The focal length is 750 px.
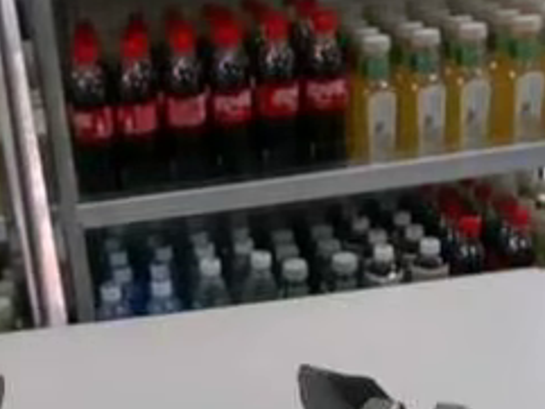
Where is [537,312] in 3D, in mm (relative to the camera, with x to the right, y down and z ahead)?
(198, 84, 615)

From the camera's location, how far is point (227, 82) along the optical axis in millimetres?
1126

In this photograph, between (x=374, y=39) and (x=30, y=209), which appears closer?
(x=30, y=209)

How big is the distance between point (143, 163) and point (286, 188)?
220 millimetres

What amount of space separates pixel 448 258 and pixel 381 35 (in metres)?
0.37

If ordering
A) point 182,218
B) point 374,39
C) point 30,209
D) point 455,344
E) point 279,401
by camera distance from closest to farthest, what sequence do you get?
1. point 279,401
2. point 455,344
3. point 30,209
4. point 374,39
5. point 182,218

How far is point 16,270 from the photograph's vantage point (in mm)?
1014

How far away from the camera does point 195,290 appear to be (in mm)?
1194

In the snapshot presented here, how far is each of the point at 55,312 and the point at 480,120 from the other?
27.60 inches

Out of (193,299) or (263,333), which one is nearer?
(263,333)

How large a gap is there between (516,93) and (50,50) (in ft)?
2.28

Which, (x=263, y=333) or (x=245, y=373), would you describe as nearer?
(x=245, y=373)

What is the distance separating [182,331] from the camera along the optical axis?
23.70 inches

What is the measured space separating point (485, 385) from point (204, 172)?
0.70 metres

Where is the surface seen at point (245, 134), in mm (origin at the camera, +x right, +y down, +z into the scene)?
(-46, -106, 1155)

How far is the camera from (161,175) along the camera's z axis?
3.785 feet

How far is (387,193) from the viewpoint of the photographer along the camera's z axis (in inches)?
57.16

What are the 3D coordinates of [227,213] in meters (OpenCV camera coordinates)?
(-0.086, 0.017, 1.367)

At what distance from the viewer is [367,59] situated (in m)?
1.16

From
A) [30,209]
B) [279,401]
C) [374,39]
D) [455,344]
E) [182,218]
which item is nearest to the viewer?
[279,401]

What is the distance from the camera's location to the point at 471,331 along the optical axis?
1.942 feet

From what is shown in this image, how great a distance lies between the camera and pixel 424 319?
612mm

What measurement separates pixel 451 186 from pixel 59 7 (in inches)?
29.63
